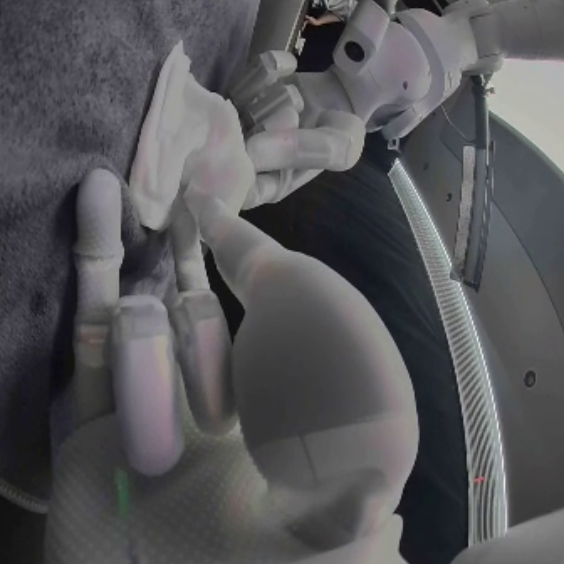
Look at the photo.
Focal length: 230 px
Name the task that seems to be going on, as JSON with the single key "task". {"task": "handling a soft white item with two robot hands"}
i need the depth for the spot at pixel <182, 131>
I need it in centimeters. Digits only. 10.1
What's the range from the camera to the spot at pixel <131, 167> in centimeters? Digits only. 8.8
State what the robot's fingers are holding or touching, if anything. The fingers are holding a crumpled, pale, cloth-like item.
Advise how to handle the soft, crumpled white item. Pinch it gently, without tugging.
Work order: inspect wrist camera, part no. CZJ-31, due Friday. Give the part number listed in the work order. The part number listed is CZJ-31.
Depth ordering question: the spot at pixel <385, 158> in front of the spot at pixel <381, 232> relative to the camera? (Y/N) N
